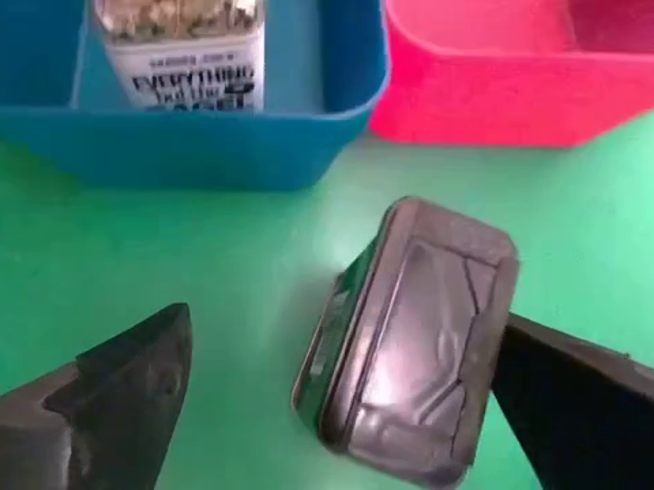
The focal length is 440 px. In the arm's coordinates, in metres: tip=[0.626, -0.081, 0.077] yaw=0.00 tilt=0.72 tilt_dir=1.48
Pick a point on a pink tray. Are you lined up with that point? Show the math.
Pink tray: pixel (525, 72)
Going straight down, the gripper lands at: (336, 323)
Offset right in the picture ≈ 0.065 m
Offset up in the picture ≈ 0.082 m
Picture right, in the arm's axes = (cos(yaw), sin(yaw)) = (cos(0.00), sin(0.00)) = (1.000, 0.000)
Picture up, in the arm's axes = (-sin(yaw), cos(yaw)) = (0.000, 1.000)
Move = offset right * picture right + offset up * picture up = 0.065 * (1.000, 0.000) + 0.082 * (0.000, 1.000) = (0.065, 0.082) m
Goal = tip + move = (0.626, -0.081) + (0.065, 0.082) = (0.691, 0.001) m
Distance to move = sqrt(0.065^2 + 0.082^2) = 0.105 m
Lined up (within 0.02 m)? 0.105 >= 0.02, so no
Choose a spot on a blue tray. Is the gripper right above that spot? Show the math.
Blue tray: pixel (19, 66)
Going straight down, the gripper lands at: (336, 323)
Offset right in the picture ≈ -0.105 m
Offset up in the picture ≈ 0.092 m
Picture right, in the arm's axes = (cos(yaw), sin(yaw)) = (cos(0.00), sin(0.00)) = (1.000, 0.000)
Picture up, in the arm's axes = (-sin(yaw), cos(yaw)) = (0.000, 1.000)
Move = offset right * picture right + offset up * picture up = -0.105 * (1.000, 0.000) + 0.092 * (0.000, 1.000) = (-0.105, 0.092) m
Goal = tip + move = (0.626, -0.081) + (-0.105, 0.092) = (0.521, 0.011) m
Distance to move = sqrt((-0.105)^2 + 0.092^2) = 0.140 m
Lined up (within 0.02 m)? 0.140 >= 0.02, so no
